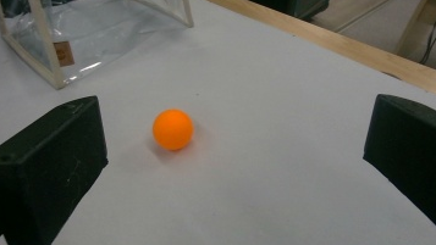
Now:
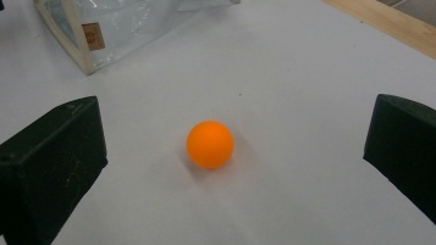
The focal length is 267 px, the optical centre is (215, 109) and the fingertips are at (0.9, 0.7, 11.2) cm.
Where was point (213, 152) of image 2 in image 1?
[175, 133]
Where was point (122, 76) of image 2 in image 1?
[91, 87]
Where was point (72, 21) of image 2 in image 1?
[45, 40]
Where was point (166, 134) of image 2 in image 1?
[134, 129]
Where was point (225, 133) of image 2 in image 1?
[185, 119]
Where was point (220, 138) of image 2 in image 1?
[181, 122]
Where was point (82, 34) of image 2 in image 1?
[53, 52]
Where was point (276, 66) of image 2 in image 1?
[227, 72]
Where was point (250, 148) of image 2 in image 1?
[209, 134]
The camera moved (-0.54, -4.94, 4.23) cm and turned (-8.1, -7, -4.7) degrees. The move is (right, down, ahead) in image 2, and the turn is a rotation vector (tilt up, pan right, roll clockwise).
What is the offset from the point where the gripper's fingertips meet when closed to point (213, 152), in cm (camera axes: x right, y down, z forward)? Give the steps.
Match in image 1: (175, 133)
Lens distortion: small
With the camera's turn undone = (175, 133) rotated by (8.1, 7, 4.7) degrees = (208, 93)
Shift in y = 93 − 152 = -59 px
Pixels from centre = 93 − 109 = -16 px
Depth = (focal length × move down − pixels from centre × move ahead) ÷ shift = (267 × (-4.94) − (-16) × 4.23) ÷ (-59) = (-1318.98 − (-67.68)) ÷ (-59) = -1251.3 ÷ (-59) = 21.2 cm
Right of the camera = (x − centre x) × depth ÷ focal length = (213 − 215) × 21.2 ÷ 267 = -0.2 cm
Down from the camera = (y − centre y) × depth ÷ focal length = (152 − 109) × 21.2 ÷ 267 = 3.4 cm
Offset = (right, down, depth) − fingertips = (-0.2, 3.4, 21.2) − (0.9, 0.7, 11.2) = (-1.1, 2.7, 10.0) cm
Would closing now pinch that exact spot? no
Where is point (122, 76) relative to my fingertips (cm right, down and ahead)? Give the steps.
Match in image 1: (91, 87)
Lens distortion: small
With the camera's turn undone = (91, 87) rotated by (8.1, 7, 4.7) degrees = (130, 42)
Shift in y = 42 − 76 = -34 px
Pixels from centre = 42 − 109 = -67 px
Depth = (focal length × move down − pixels from centre × move ahead) ÷ shift = (267 × (-4.94) − (-67) × 4.23) ÷ (-34) = (-1318.98 − (-283.41)) ÷ (-34) = -1035.57 ÷ (-34) = 30.5 cm
Right of the camera = (x − centre x) × depth ÷ focal length = (122 − 215) × 30.5 ÷ 267 = -10.6 cm
Down from the camera = (y − centre y) × depth ÷ focal length = (76 − 109) × 30.5 ÷ 267 = -3.8 cm
Offset = (right, down, depth) − fingertips = (-10.6, -3.8, 30.5) − (0.9, 0.7, 11.2) = (-11.5, -4.5, 19.3) cm
Would closing now pinch that exact spot? no
